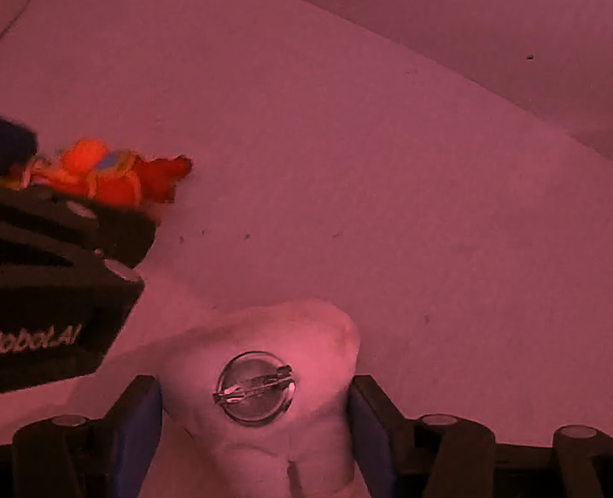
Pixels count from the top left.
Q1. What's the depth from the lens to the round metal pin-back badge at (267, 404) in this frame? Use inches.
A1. 4.6in

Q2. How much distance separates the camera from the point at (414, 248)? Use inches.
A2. 8.0in

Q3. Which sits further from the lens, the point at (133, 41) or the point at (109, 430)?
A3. The point at (133, 41)

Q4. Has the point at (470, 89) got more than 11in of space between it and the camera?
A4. No

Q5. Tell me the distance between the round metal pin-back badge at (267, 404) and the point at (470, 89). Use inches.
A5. 5.7in

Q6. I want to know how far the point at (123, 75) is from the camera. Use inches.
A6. 8.8in

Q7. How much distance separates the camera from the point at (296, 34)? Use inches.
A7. 8.9in

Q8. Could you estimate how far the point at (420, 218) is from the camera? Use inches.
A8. 8.1in

